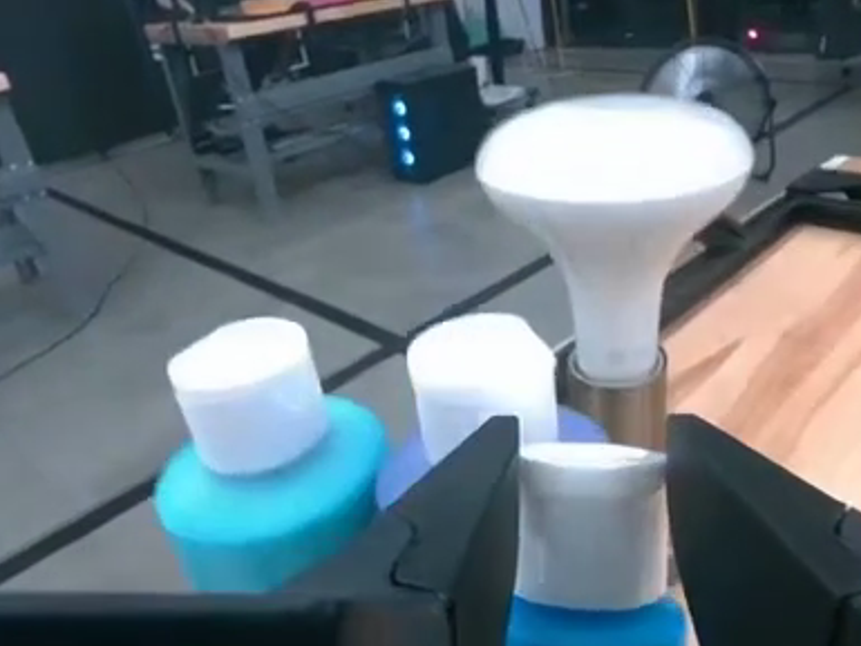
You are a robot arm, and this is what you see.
**Question:** Taking the top-left corner as the origin, which would have the minimum y pixel coordinate, the white-capped blue bottle at [267, 483] or the white cap at [242, 372]?
**Answer:** the white cap

**Question:** If only the right half of the picture were kept, would the white-capped blue bottle at [267, 483] be cropped out?
**Answer:** yes

